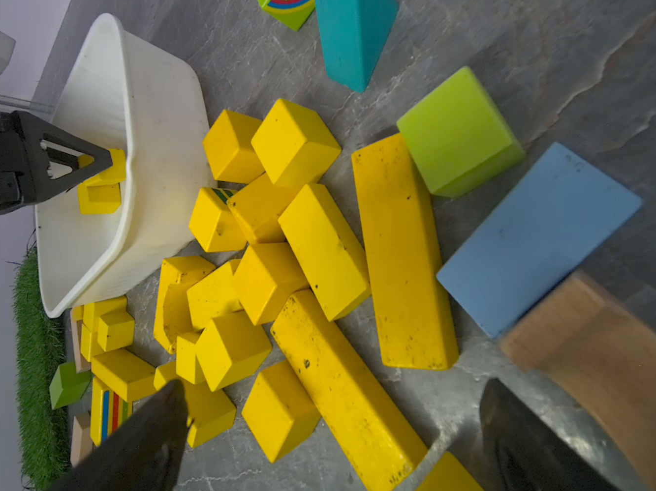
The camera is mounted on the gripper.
[request] After a vertical cut through the gripper's center, which piece, left or right, should I keep to get rid of the green cube seen at (463, 145)?
[reply] left
[request] If you listed the objects in the order a Hebrew reader scans a line, which comes last, the blue block seen at (565, 207) or the small yellow block seen at (319, 234)?
[reply] the small yellow block
[request] In a Cartesian frame with y pointing up over the image, would subtracting the y of the green cube seen at (463, 145) from the y of the small yellow block seen at (319, 234) give a positive or negative number?
[reply] negative
[request] Which side edge of the image does the green cube seen at (463, 145) manage to be nearer to than the blue block seen at (565, 207), left or right?
[reply] left
[request] Scanning upward from the bottom edge of the image, which of the green cube seen at (463, 145) or the small yellow block seen at (319, 234) do you hit last?
[reply] the green cube
